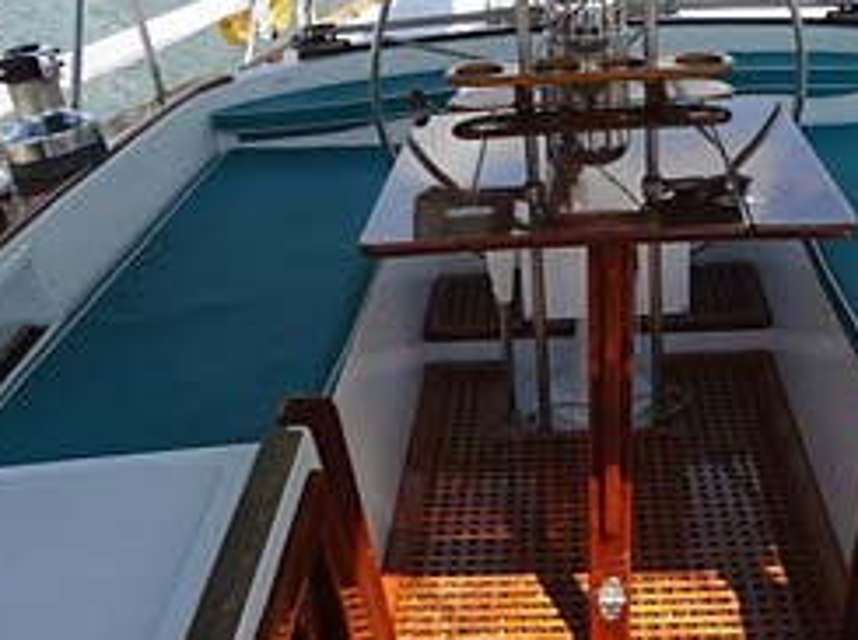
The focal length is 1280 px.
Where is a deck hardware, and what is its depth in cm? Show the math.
Location: (43, 120)
Opposite edges: (19, 47), (61, 180)
Size in the image = sqrt((61 - 19)**2 + (180 - 47)**2) = 139 px
True size ~ 25.6 cm
Depth = focal length * true size / size in the image = 1280 * 25.6 / 139 = 235.7 cm
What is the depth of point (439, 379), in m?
2.56
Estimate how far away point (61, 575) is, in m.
1.48
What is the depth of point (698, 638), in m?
1.97
